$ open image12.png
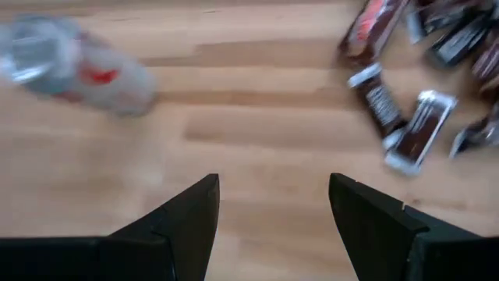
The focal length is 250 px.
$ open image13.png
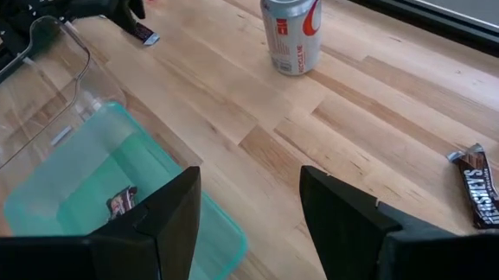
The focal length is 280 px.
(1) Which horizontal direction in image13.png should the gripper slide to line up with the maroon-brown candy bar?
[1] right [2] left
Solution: [1]
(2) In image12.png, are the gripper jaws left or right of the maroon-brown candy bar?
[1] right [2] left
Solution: [2]
